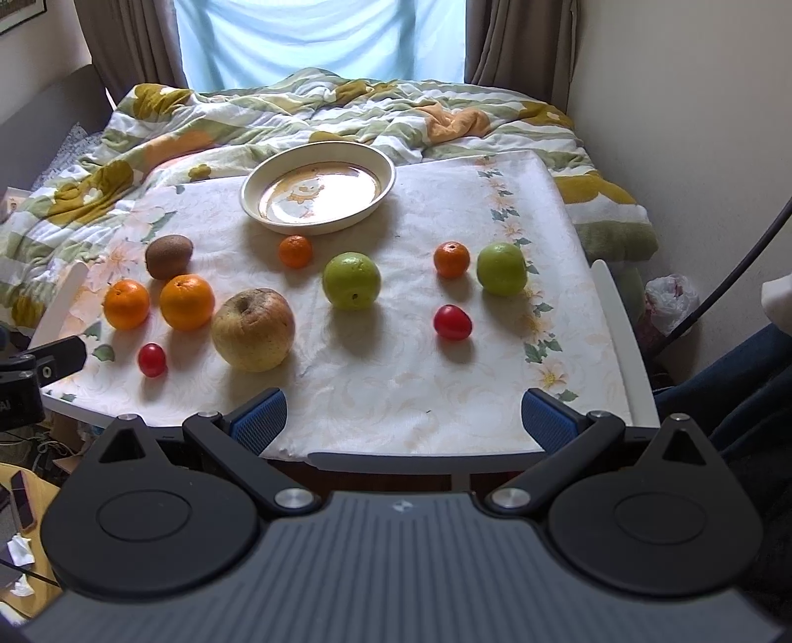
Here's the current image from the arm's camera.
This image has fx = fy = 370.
In reality, the red tomato near <452, 322> is 3.4 cm wide.
Between the red tomato near <452, 322> and the kiwi near <169, 253>, the distance is 31.7 cm.
